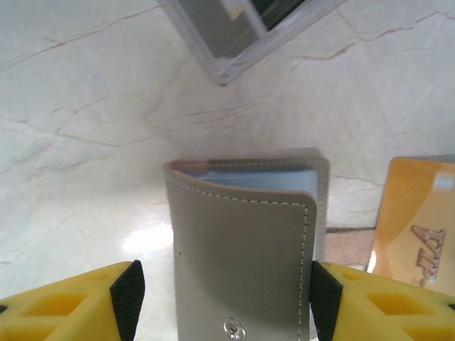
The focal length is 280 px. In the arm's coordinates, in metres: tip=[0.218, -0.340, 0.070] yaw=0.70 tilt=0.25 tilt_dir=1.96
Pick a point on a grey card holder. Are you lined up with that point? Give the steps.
Grey card holder: at (242, 249)
Spot straight below the gripper: (223, 264)
Offset right in the image ≈ 0.006 m
Offset up in the image ≈ 0.007 m
Image right, in the arm's axes = (cos(yaw), sin(yaw)) = (cos(0.70), sin(0.70)) = (0.765, 0.644)
Image up, in the arm's axes = (-sin(yaw), cos(yaw)) = (-0.644, 0.765)
Move = offset right * image right + offset up * image up = 0.006 * (0.765, 0.644) + 0.007 * (-0.644, 0.765) = (0.000, 0.009) m
Target = tip + move = (0.218, -0.340) + (0.000, 0.009) = (0.218, -0.331) m
Length of the move = sqrt(0.000^2 + 0.009^2) = 0.009 m
Lined up (within 0.02 m)? 0.009 < 0.02, so yes
